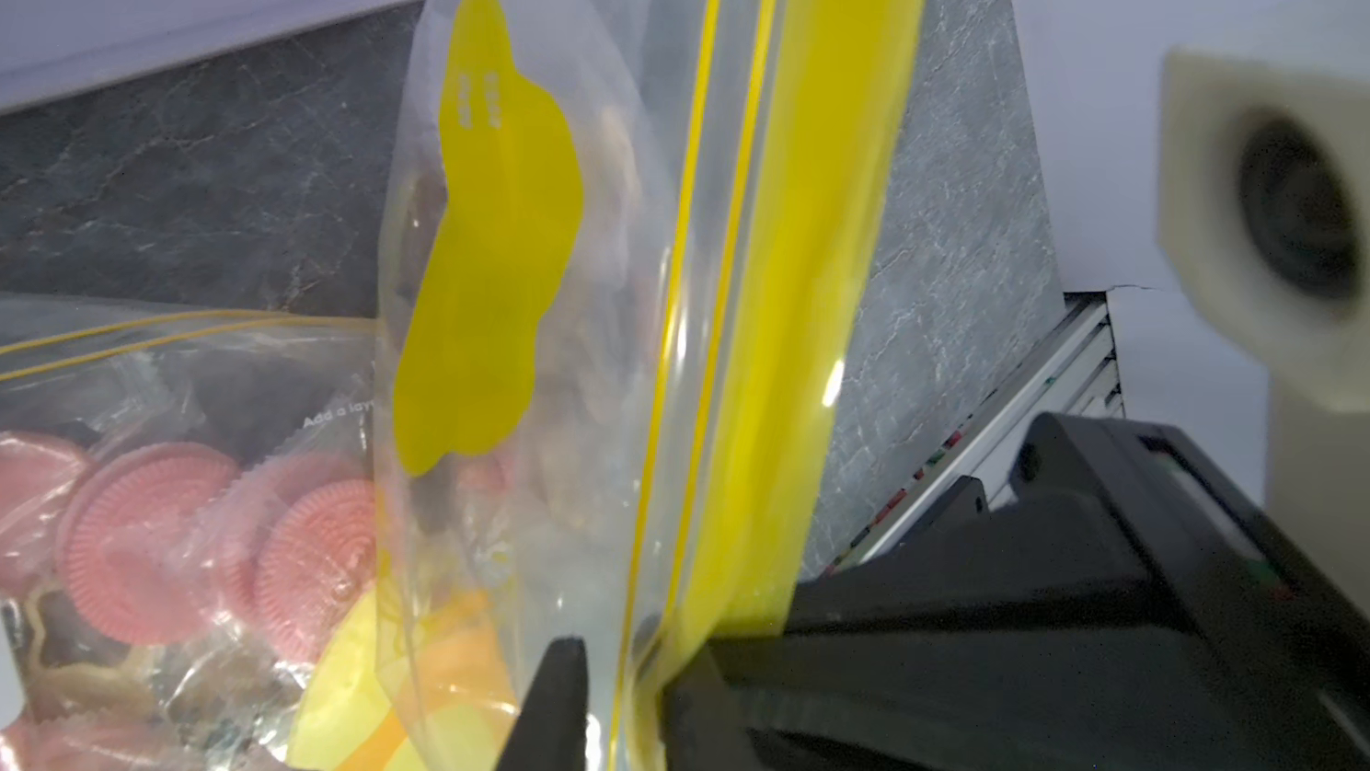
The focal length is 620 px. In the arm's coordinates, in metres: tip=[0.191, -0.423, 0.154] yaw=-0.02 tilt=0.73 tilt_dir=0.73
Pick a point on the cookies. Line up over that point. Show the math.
Cookies: at (153, 532)
Going straight down, the gripper lands at: (393, 485)
Error right in the picture ≈ -0.064 m
Error up in the picture ≈ 0.001 m
Picture right, in the arm's axes = (cos(yaw), sin(yaw)) = (cos(-0.02), sin(-0.02)) = (1.000, -0.020)
Picture up, in the arm's axes = (-sin(yaw), cos(yaw)) = (0.020, 1.000)
Move = error right × picture right + error up × picture up = -0.064 × (1.000, -0.020) + 0.001 × (0.020, 1.000) = (-0.064, 0.002) m
Goal = tip + move = (0.191, -0.423) + (-0.064, 0.002) = (0.127, -0.421) m
Distance to move = √((-0.064)² + 0.002²) = 0.064 m
Already lined up (within 0.02 m)? 0.064 ≥ 0.02, so no
